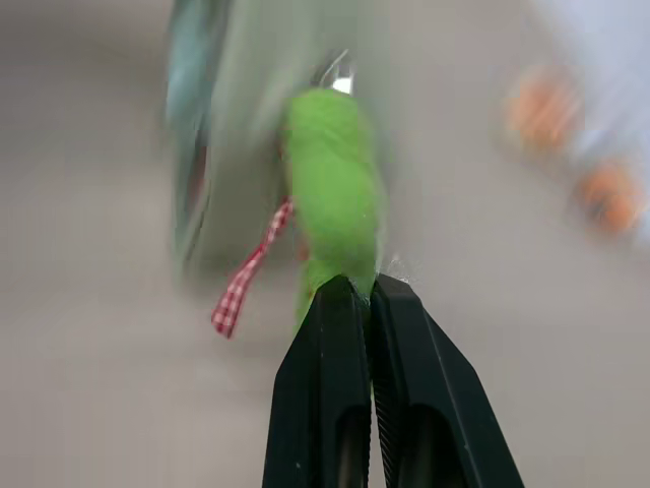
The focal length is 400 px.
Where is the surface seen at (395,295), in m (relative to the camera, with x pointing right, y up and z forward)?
(0.016, -0.010, 0.080)

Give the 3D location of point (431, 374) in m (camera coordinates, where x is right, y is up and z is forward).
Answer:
(0.018, -0.021, 0.064)

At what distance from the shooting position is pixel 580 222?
438mm

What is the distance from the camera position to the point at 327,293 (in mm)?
81

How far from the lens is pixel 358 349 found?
6.8cm

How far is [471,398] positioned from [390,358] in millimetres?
14

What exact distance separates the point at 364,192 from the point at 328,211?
0.01m

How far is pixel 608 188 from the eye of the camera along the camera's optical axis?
43.3 cm

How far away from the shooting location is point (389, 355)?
68 millimetres

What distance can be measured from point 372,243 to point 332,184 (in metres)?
0.02

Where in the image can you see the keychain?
[331,193]

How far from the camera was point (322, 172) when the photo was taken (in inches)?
4.06

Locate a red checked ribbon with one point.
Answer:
(244, 285)

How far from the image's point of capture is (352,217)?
3.74 inches

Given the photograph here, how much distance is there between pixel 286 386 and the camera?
0.214ft
